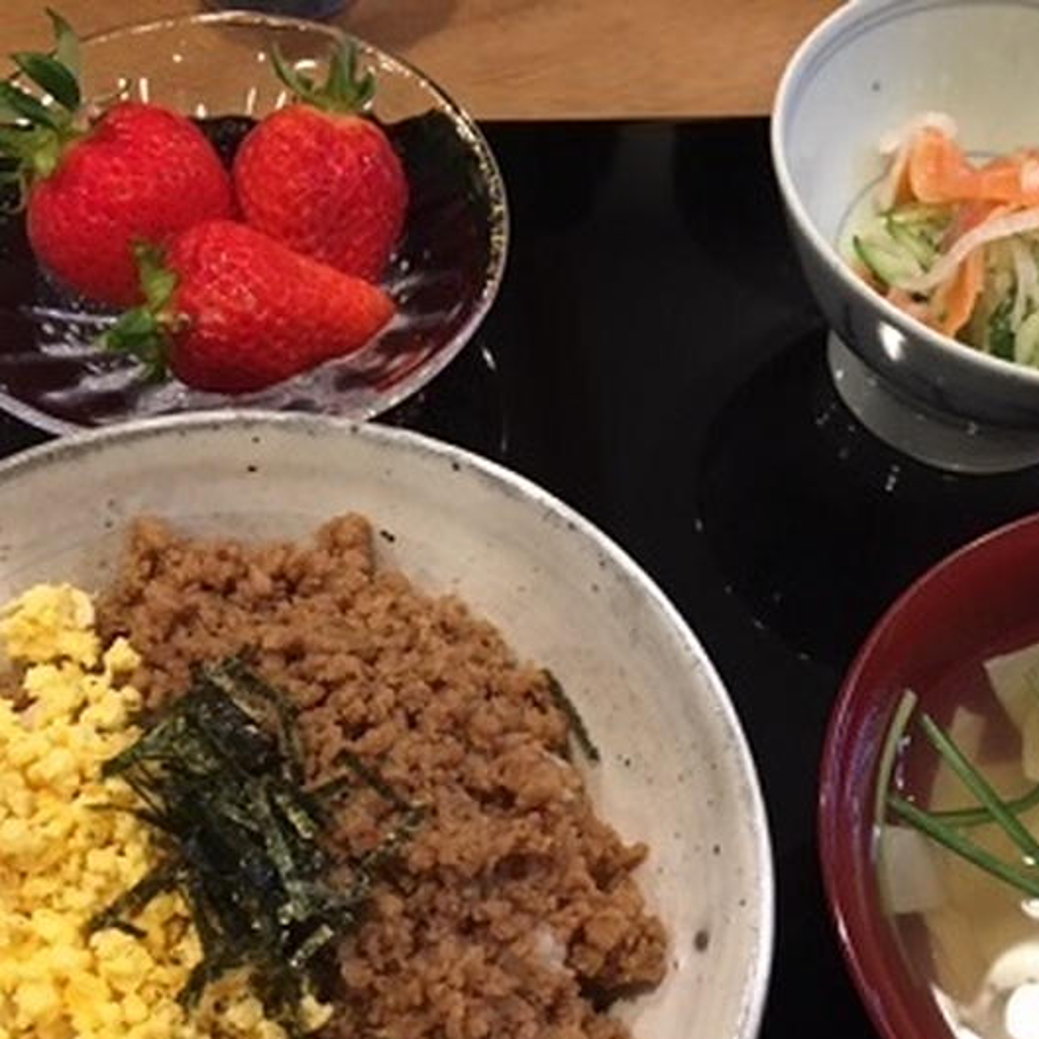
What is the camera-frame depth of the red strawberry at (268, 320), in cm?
26.5
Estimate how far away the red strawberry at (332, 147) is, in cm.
28.2
